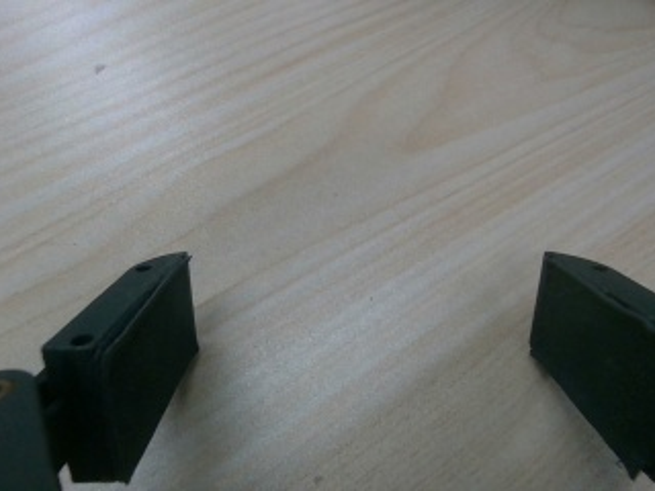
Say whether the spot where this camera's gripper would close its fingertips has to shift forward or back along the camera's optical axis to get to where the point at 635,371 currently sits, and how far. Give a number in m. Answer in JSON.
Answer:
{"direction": "back", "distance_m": 0.047}

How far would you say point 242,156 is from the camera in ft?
0.437

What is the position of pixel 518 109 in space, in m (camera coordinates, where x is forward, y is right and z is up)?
(0.144, 0.062, 0.044)

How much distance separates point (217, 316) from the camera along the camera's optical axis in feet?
0.358

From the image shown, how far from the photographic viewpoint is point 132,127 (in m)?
0.138

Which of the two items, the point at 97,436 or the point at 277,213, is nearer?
the point at 97,436

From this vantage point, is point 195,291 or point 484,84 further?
point 484,84

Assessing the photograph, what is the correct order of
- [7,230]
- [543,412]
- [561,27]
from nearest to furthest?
[543,412] < [7,230] < [561,27]

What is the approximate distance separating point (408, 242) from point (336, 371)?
1.56 inches

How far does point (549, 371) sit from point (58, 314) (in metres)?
0.117

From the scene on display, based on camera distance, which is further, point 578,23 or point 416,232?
point 578,23

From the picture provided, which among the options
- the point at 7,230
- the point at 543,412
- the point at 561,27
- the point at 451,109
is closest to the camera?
the point at 543,412

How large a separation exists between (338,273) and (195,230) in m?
0.041

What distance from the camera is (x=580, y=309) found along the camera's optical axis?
77 mm

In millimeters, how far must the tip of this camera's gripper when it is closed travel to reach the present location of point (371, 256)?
6

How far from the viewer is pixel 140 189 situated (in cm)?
12.7

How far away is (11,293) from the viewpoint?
111mm

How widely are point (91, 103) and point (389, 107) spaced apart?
0.097m

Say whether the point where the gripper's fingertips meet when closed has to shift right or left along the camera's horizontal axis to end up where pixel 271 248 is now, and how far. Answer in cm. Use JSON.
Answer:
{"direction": "left", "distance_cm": 2.5}

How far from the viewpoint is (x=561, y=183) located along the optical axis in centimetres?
13.0

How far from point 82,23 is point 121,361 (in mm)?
152

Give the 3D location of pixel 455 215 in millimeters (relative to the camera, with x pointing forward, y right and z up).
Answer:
(124, 36, 8)

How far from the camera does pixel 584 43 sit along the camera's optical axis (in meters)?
0.159

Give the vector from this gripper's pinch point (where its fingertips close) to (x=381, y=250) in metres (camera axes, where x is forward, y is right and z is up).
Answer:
(0.005, 0.005, 0.006)

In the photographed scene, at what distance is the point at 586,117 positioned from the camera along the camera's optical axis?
0.142m

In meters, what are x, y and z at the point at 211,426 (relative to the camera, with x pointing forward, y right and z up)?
(0.097, -0.025, -0.040)
